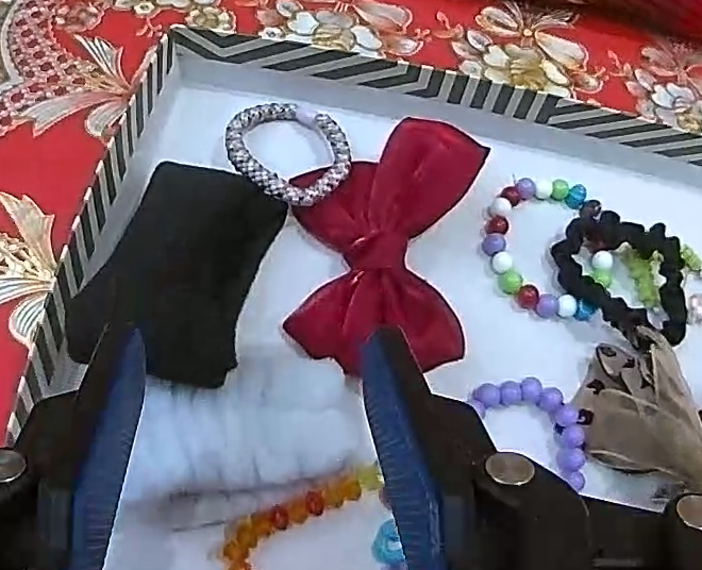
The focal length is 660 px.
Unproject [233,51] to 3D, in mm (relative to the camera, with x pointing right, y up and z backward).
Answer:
(-52, 105, -278)

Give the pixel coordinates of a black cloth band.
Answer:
(183, 270)

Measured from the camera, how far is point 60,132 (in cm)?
28.0

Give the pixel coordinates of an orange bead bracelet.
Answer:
(301,547)

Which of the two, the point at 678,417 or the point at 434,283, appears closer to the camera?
the point at 678,417

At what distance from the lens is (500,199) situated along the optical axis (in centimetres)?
28.9

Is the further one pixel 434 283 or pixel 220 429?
pixel 434 283

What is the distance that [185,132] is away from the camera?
0.286 metres

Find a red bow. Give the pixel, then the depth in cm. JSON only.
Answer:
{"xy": [375, 262], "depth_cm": 24.9}

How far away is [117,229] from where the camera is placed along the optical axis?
0.823 ft

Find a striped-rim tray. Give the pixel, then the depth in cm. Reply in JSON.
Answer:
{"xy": [471, 89], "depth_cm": 28.5}

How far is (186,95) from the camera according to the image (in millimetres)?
293

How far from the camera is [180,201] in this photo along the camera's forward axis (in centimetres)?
22.0

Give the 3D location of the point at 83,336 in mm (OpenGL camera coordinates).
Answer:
(-79, -17, -184)

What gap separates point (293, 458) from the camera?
0.669 ft

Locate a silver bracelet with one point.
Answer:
(289,155)

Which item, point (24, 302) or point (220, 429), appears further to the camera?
point (24, 302)

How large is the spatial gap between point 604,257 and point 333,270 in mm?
123

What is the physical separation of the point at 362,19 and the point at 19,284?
22.5 cm

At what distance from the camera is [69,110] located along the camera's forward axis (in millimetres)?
286

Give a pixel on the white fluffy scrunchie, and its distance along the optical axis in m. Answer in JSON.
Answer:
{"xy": [238, 440], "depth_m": 0.195}

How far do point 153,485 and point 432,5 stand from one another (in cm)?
29.5

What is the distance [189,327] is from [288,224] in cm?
9.4
